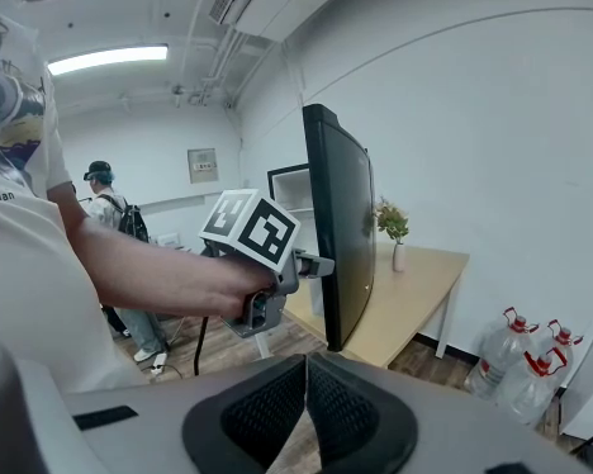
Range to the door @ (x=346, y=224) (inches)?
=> Somewhere near 14.6 inches.
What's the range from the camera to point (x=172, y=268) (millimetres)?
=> The depth is 178 millimetres.
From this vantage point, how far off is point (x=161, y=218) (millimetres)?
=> I'd estimate 2664 millimetres.
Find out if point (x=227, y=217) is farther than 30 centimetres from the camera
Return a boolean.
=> False
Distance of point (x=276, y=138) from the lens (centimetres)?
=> 228.4 centimetres.
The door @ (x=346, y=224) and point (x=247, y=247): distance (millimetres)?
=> 239 millimetres
